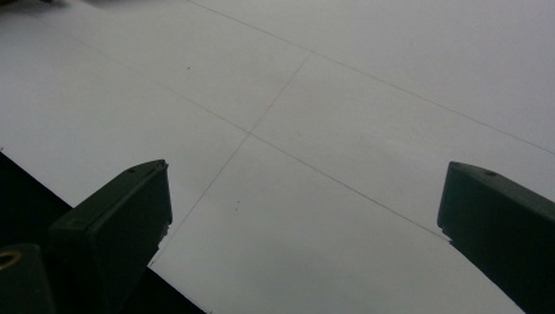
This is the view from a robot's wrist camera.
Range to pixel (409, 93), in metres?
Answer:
0.219 metres, roughly.
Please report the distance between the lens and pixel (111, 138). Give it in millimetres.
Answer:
Roughly 214 millimetres from the viewpoint.
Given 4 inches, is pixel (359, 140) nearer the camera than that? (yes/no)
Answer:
no
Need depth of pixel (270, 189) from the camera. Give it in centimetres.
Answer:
That's 19.1 centimetres.
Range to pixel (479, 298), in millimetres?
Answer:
Depth: 159 millimetres.
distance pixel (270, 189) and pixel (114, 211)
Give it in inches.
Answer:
Looks like 5.1 inches.
